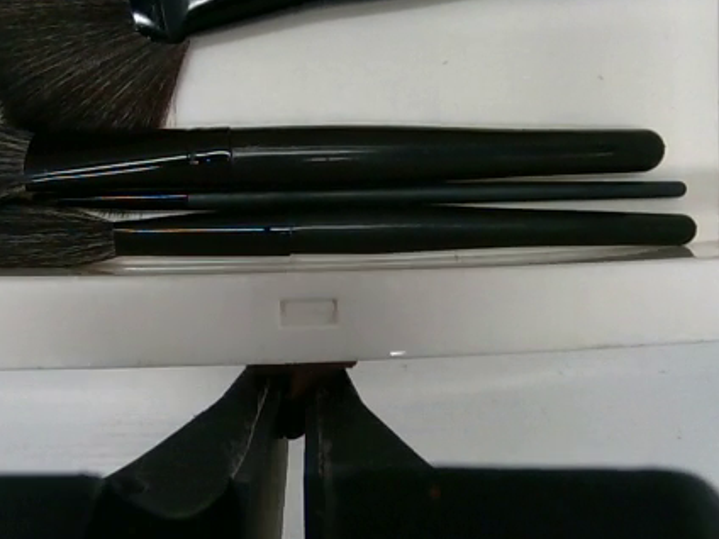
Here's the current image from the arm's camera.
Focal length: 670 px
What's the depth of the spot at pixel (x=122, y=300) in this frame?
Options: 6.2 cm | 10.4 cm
10.4 cm
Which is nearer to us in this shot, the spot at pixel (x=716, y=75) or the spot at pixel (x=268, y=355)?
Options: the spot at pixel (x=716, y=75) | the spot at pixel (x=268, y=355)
the spot at pixel (x=268, y=355)
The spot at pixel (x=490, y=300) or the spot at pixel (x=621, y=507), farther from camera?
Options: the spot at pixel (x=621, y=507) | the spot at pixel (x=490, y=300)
the spot at pixel (x=490, y=300)
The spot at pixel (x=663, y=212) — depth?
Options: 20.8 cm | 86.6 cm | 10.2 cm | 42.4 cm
20.8 cm
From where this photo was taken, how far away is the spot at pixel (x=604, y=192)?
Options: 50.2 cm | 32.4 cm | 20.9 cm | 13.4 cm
20.9 cm
